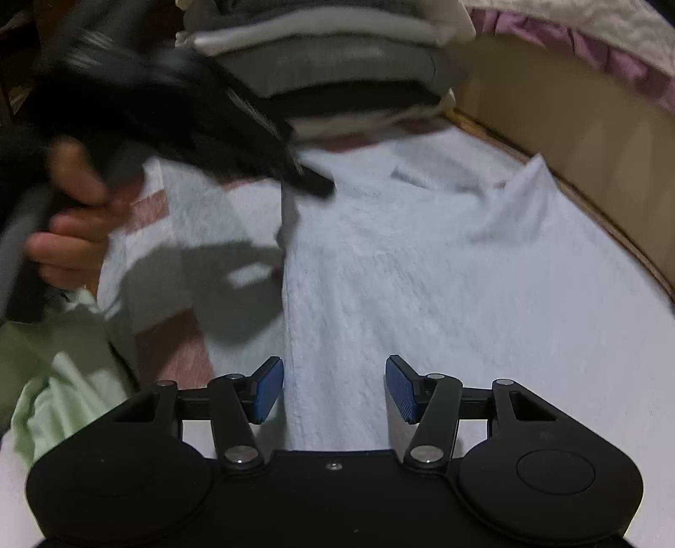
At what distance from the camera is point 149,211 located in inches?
12.25

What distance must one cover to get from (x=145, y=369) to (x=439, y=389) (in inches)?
7.59

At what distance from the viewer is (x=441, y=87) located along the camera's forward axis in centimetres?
34.1

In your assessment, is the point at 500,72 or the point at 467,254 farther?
the point at 500,72

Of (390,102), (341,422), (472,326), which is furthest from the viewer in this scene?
(390,102)

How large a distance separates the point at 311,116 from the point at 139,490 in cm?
36.0

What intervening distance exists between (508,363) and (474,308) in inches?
1.87

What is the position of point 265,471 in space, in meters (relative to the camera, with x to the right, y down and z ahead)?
(-0.013, 0.035, 0.052)

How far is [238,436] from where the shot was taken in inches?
2.49

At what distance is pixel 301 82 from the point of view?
26.0 centimetres

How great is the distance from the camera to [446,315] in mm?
203

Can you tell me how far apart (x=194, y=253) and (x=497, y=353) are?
25.6cm

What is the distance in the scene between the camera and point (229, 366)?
0.195 meters

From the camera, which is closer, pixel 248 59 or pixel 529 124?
pixel 248 59

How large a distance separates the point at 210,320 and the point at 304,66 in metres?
0.249

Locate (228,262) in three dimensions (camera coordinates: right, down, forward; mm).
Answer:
(-87, -24, 253)

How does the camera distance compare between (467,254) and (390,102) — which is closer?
(467,254)

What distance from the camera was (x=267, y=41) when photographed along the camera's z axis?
21.8 centimetres

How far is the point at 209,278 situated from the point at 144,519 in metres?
0.225

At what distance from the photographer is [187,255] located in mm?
260

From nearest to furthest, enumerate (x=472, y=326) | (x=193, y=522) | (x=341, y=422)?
(x=193, y=522), (x=341, y=422), (x=472, y=326)

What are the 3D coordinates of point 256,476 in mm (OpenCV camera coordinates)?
(-14, 35, 50)

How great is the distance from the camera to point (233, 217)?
29.3cm
